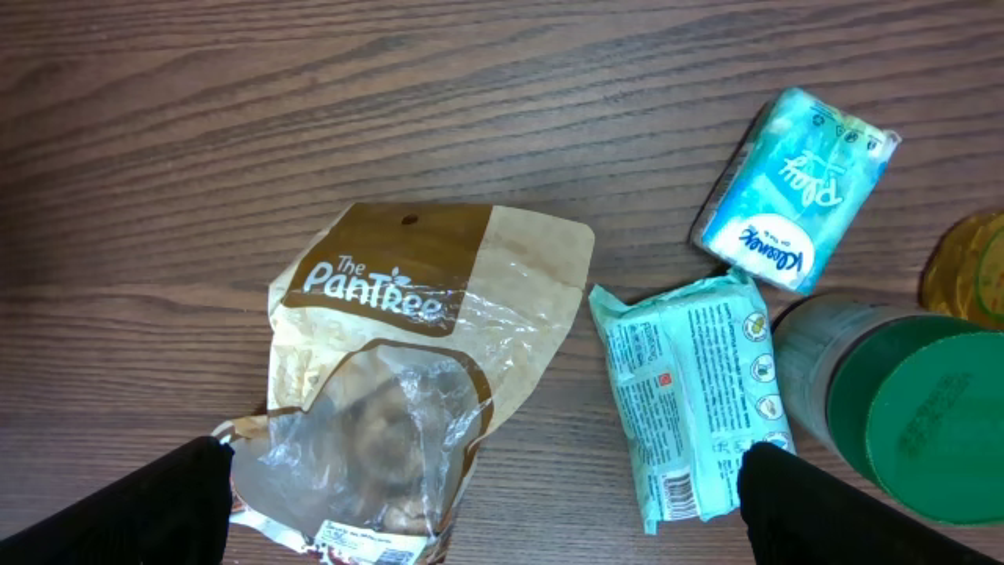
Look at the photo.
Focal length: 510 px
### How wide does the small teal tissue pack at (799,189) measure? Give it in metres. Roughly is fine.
I'd put it at 0.06 m.

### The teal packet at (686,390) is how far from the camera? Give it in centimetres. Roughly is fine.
Roughly 23 cm from the viewpoint.

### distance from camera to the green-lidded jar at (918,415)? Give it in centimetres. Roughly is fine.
It's roughly 16 cm from the lens.

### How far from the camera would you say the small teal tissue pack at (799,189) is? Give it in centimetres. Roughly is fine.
The camera is 21 cm from the small teal tissue pack at (799,189).

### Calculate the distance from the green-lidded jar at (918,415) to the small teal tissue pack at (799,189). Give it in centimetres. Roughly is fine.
My estimate is 9 cm.

